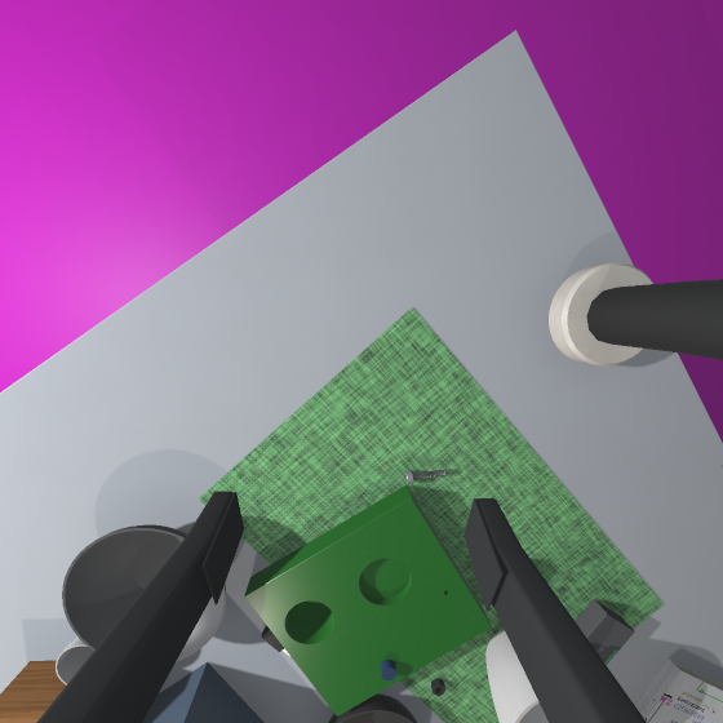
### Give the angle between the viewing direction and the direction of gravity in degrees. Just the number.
9

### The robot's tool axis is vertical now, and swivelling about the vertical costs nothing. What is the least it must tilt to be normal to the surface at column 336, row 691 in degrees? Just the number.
0

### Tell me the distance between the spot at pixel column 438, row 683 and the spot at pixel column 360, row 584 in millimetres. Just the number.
155

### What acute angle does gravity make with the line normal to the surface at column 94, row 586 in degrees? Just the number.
43

